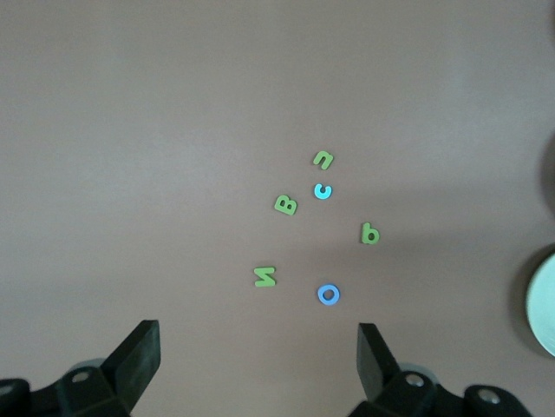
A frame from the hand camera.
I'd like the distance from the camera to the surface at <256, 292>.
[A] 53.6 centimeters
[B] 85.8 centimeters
[A]
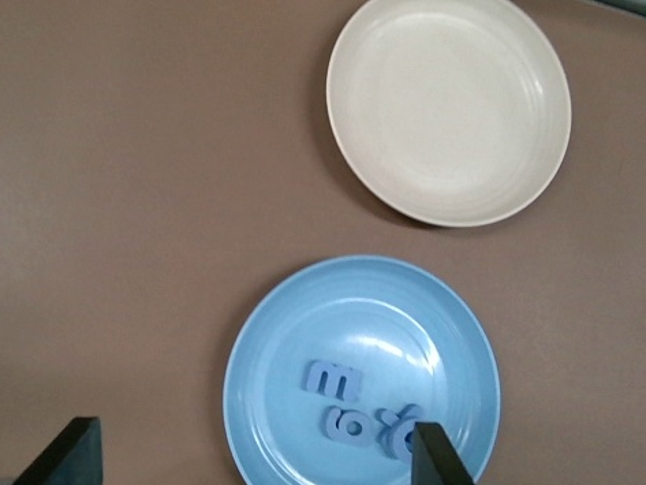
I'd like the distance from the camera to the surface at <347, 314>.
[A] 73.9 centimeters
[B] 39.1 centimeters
[B]
